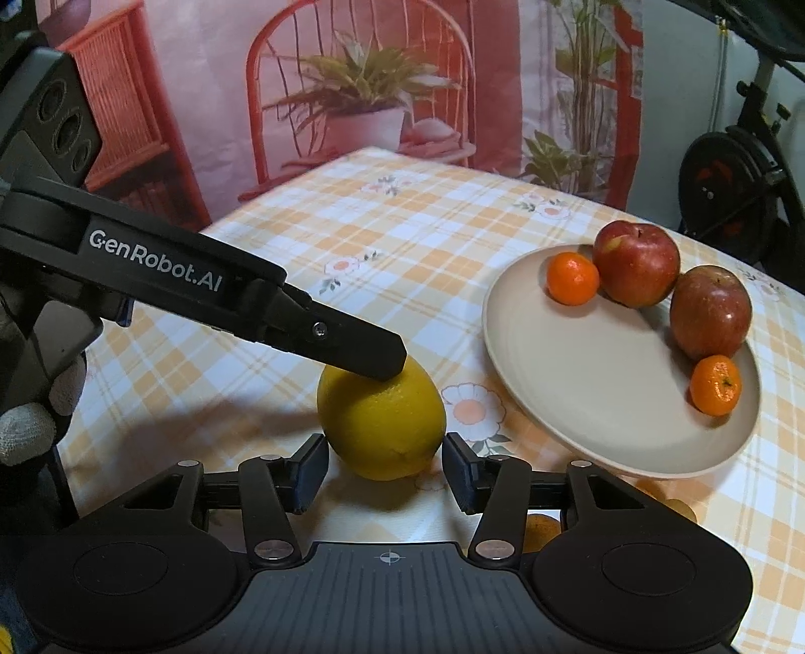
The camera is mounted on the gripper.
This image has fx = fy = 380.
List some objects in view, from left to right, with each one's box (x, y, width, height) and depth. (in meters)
- beige plate: [482, 246, 278, 232], 0.197 m
- small orange tangerine: [547, 252, 53, 54], 0.225 m
- red apple: [593, 220, 88, 88], 0.198 m

